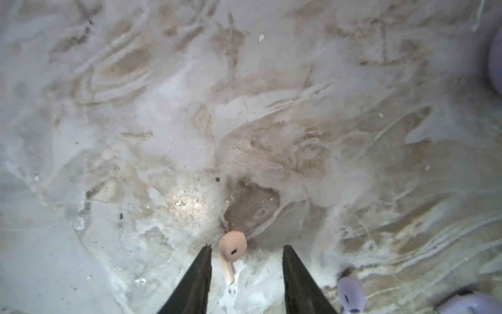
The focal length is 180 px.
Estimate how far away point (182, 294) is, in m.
0.06
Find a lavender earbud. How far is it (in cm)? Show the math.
Pixel: (350, 295)
Opposite edges: (339, 297), (363, 292)
Size in the image = sqrt((363 - 339)**2 + (297 - 292)**2) = 25 px
Real size ~ 1.4 cm
Depth = focal length * real size / size in the image = 180 * 1.4 / 25 = 10.1 cm
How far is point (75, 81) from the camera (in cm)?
9.9
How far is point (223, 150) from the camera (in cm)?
10.2
